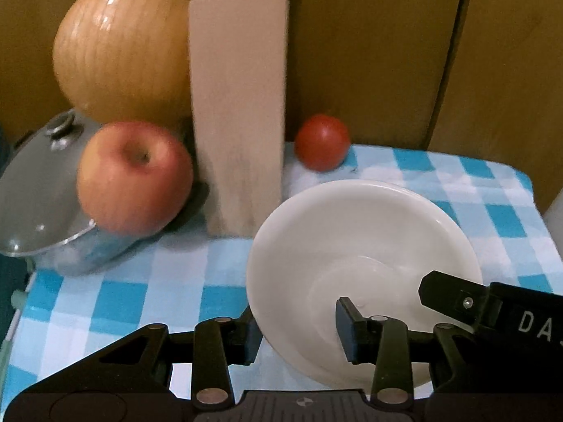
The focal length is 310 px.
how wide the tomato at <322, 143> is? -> 61 millimetres
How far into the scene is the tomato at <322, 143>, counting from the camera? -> 328 millimetres
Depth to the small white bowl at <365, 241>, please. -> 168 millimetres
